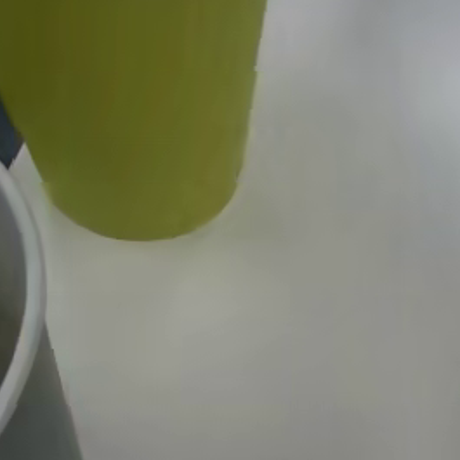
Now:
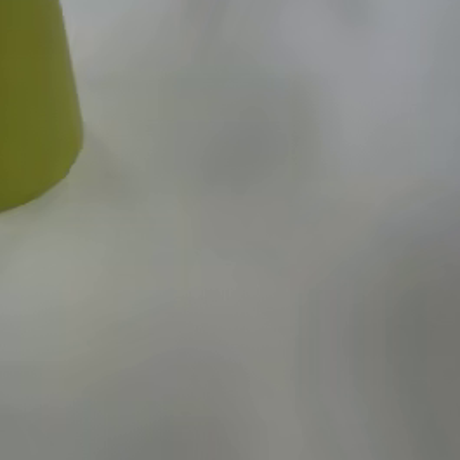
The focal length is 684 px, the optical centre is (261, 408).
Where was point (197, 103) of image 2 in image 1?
[356, 148]
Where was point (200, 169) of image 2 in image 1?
[358, 221]
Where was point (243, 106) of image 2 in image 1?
[403, 159]
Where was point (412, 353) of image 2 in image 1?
out of view
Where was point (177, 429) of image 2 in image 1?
out of view
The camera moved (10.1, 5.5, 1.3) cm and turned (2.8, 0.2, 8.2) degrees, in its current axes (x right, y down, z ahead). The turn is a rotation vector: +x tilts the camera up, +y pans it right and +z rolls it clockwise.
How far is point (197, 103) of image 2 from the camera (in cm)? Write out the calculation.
In image 1: (356, 148)
Lens distortion: small
Without the rotation = (356, 148) rotated by (-2.8, -0.2, -8.2) degrees = (317, 175)
Shift in x = 317 - 197 = 120 px
Pixels from centre = 317 - 261 = 56 px
Depth = (focal length · move right - pixels from centre · move ahead) / shift = (684 · 10.1 - 56 · 1.3) / 120 = (6908.4 - 72.8) / 120 = 6835.6 / 120 = 57.0 cm
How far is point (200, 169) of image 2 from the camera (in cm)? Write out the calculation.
In image 1: (358, 221)
Lens distortion: small
Without the rotation = (358, 221) rotated by (-2.8, -0.2, -8.2) degrees = (329, 245)
Shift in x = 329 - 200 = 129 px
Pixels from centre = 329 - 261 = 68 px
Depth = (focal length · move right - pixels from centre · move ahead) / shift = (684 · 10.1 - 68 · 1.3) / 129 = (6908.4 - 88.4) / 129 = 6820 / 129 = 52.9 cm
